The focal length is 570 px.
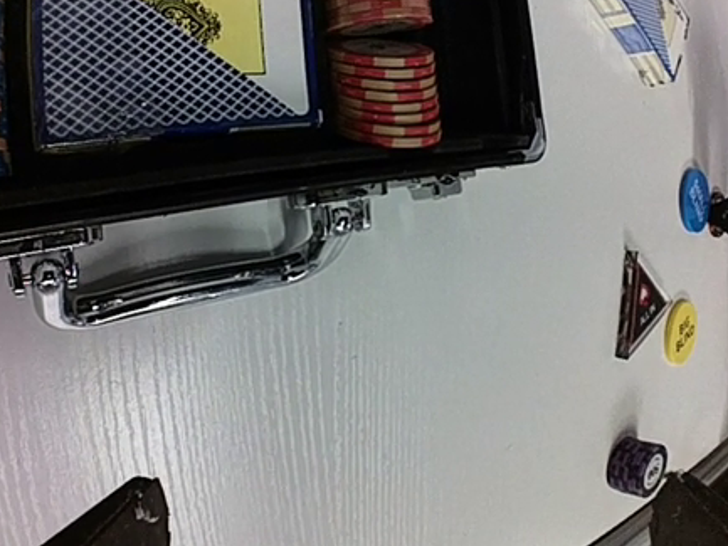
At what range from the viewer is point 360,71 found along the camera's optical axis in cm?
18.0

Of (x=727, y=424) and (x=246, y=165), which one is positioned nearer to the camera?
(x=246, y=165)

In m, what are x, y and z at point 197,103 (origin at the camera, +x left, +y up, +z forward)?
(0.050, 0.050, 0.161)

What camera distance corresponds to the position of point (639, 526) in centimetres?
39.3

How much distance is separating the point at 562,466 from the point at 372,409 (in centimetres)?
15.6

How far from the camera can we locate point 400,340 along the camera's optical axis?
24.6cm

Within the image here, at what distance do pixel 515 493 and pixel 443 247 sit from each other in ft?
0.503

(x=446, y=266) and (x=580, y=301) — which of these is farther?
(x=580, y=301)

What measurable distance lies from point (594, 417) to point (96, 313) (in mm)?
297

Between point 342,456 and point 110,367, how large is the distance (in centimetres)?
10.4

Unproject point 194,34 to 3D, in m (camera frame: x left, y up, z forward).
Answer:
(0.052, 0.070, 0.157)

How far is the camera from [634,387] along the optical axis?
0.363m

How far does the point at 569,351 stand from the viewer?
31.5cm

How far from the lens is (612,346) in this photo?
13.47 inches

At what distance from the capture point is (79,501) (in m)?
0.176

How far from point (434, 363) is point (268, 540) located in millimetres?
108

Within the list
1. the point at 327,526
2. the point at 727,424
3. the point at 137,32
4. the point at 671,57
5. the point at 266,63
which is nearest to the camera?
the point at 137,32

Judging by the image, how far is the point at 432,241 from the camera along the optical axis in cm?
25.1

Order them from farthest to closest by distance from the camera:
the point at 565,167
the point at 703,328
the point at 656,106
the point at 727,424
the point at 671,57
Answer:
1. the point at 727,424
2. the point at 703,328
3. the point at 656,106
4. the point at 671,57
5. the point at 565,167

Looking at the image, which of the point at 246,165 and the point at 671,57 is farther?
the point at 671,57

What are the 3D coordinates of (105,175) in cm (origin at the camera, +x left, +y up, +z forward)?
(6.9, 2.5, 14.0)

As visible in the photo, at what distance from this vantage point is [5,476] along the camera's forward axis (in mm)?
161

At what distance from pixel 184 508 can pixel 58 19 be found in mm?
171
